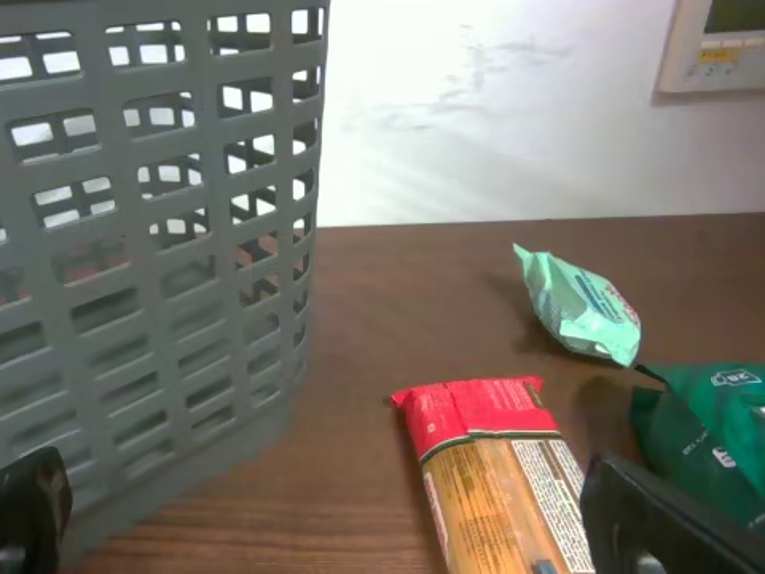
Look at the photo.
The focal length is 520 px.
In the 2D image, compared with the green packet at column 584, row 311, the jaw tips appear lower.
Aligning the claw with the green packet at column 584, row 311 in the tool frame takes 180 mm right and 97 mm down.
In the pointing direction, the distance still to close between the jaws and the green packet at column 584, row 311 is 253 mm.
